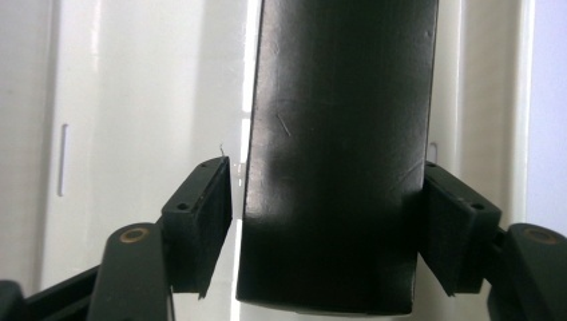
Question: What is the distance between the box at (334, 121) and the spot at (107, 163), measured point to point? (Unit: centimeters) Round it. Tell me briefly.
Answer: roughly 12 cm

Question: Depth of the box at (334, 121) from the viewer? (Unit: centimeters) Round it. Tell me briefly.
Answer: Depth: 7 cm.

Question: The spot at (524, 103) and the spot at (427, 39): which one is nearer to the camera? Answer in a sentence.
Answer: The spot at (427, 39) is the nearer one.

Question: Check whether the distance from the camera to the spot at (472, 170) exceeds 8 cm. (yes/no)
Answer: Yes.

Question: Measure how far the spot at (524, 103) and the spot at (309, 119) are from each other. (Unit: centimeters) Round it. Tell me briefly.
Answer: approx 12 cm

Question: Along the viewing direction, how far away is the spot at (118, 47)? (Unit: centimeters) Round it. Tell me briefly.
Answer: Roughly 14 cm.

Question: Which one is closer to the lens, the spot at (107, 163) or the spot at (309, 119), in this image? Answer in a sentence.
Answer: The spot at (309, 119) sits closer.

